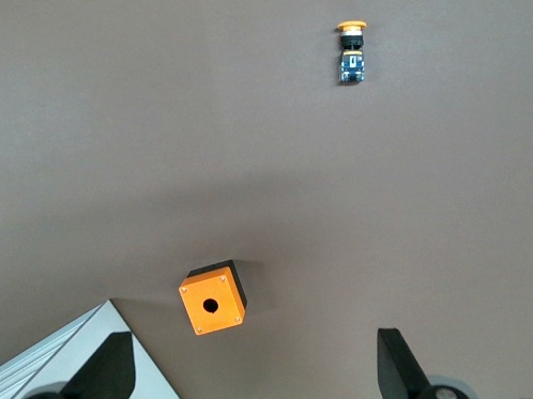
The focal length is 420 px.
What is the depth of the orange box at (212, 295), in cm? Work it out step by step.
Physical size: about 9.1 cm
Edges: (203, 268), (223, 328)
Size in pixels = sqrt((223 - 203)^2 + (328 - 268)^2) = 63 px
Distance from the camera = focal length * physical size / size in pixels = 420 * 9.1 / 63 = 60.7 cm
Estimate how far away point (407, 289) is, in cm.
63.4
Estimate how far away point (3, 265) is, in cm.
65.4
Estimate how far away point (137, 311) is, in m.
0.66
